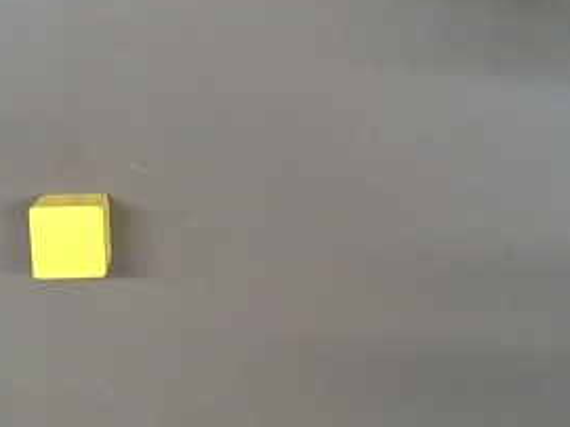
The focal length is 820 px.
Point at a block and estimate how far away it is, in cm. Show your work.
Pixel: (70, 224)
Endpoints: (70, 194), (70, 278)
Size in the image = 278 - 194 = 84 px
Real size ≈ 5.7 cm
Depth = focal length × real size / size in the image = 820 × 5.7 / 84 = 55.6 cm
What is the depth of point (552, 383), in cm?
60.1
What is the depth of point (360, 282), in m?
0.59
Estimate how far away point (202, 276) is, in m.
0.60
